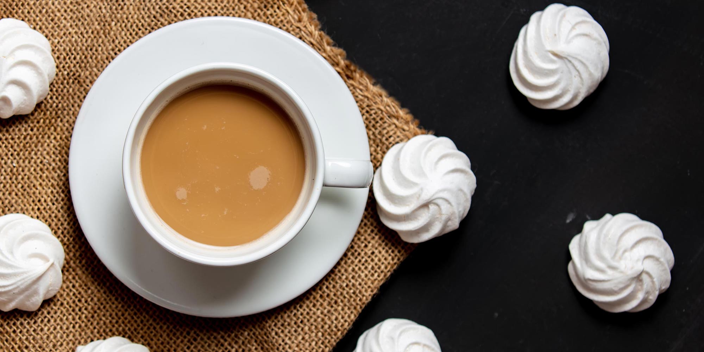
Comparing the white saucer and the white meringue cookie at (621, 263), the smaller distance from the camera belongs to the white saucer.
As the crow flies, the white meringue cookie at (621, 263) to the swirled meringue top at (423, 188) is one hundred twenty millimetres.
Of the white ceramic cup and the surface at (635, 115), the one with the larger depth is the surface at (635, 115).
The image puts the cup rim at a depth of three hundred sixty-one millimetres.
